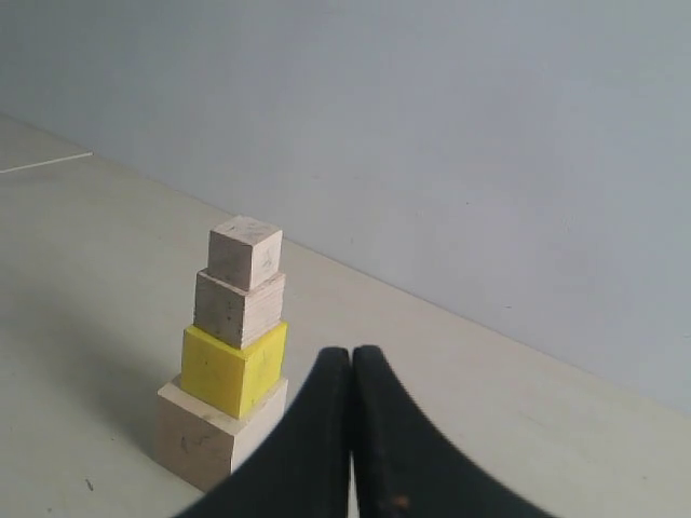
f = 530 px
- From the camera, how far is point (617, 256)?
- 64.4 cm
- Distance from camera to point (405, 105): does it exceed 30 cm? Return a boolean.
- true
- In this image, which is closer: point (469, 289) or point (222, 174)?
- point (469, 289)
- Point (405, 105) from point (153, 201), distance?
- 50.0 cm
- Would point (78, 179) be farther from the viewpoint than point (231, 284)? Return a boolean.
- true
